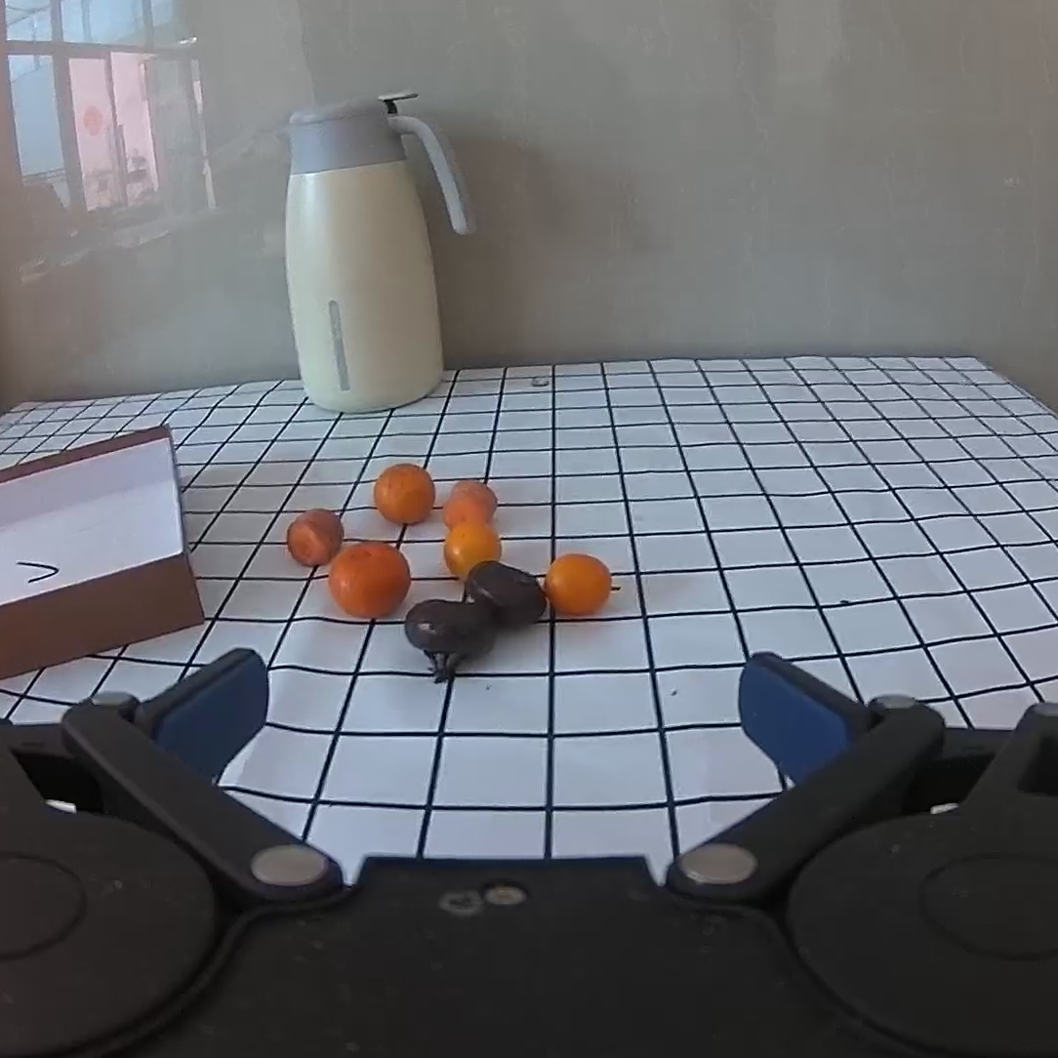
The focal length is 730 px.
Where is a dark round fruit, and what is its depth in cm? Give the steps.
Pixel: (500, 587)
Edges: (477, 564), (537, 621)
Size in pixels = sqrt((537 - 477)^2 + (621 - 564)^2) = 83 px
Physical size ≈ 4.2 cm
Distance from the camera = focal length * physical size / size in pixels = 730 * 4.2 / 83 = 36.9 cm
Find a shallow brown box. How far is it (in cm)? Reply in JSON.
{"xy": [49, 560], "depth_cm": 43.2}
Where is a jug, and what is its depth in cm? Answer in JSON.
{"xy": [358, 252], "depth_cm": 56.3}
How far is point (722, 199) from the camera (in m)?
0.63
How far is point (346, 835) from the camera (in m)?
0.25
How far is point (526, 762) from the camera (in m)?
0.28
